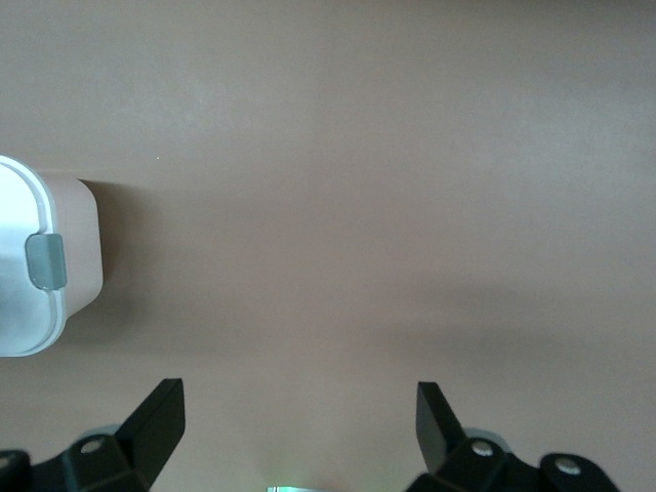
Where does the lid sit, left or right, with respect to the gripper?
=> Left
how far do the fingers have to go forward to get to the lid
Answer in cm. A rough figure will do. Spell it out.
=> Twenty-eight centimetres
